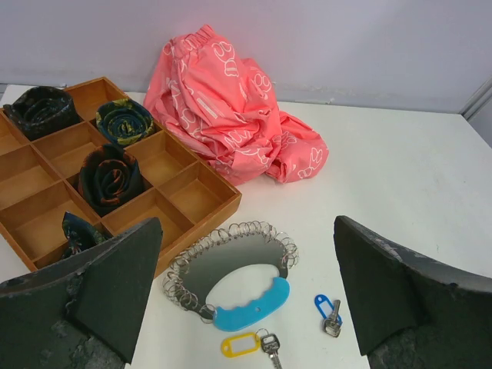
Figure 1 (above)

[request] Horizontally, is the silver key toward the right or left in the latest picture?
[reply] right
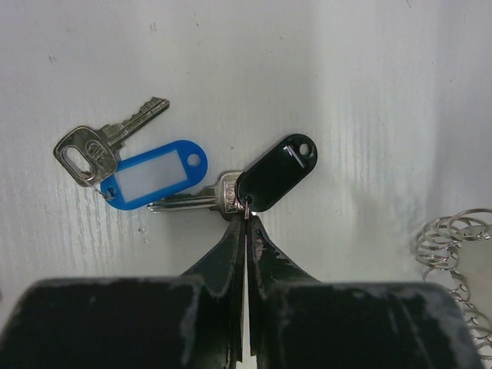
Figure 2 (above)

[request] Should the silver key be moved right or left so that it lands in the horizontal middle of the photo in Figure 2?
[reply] right
